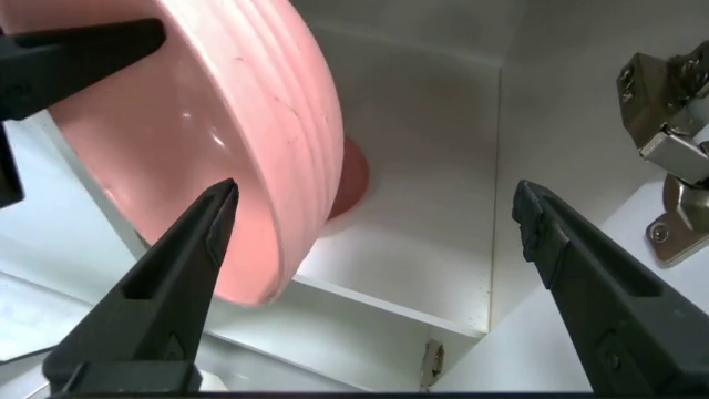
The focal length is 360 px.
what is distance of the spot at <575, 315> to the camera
about 9 centimetres
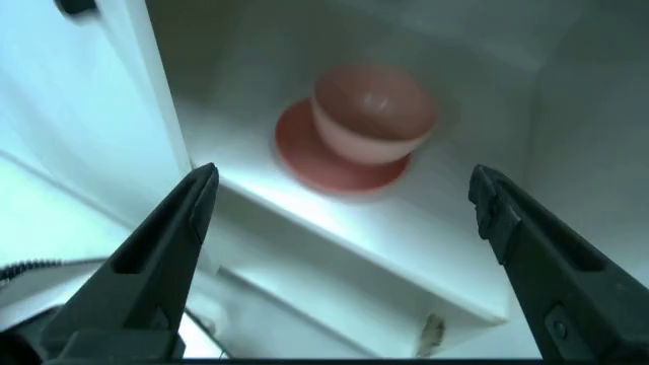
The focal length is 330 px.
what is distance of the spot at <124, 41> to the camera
about 26 centimetres
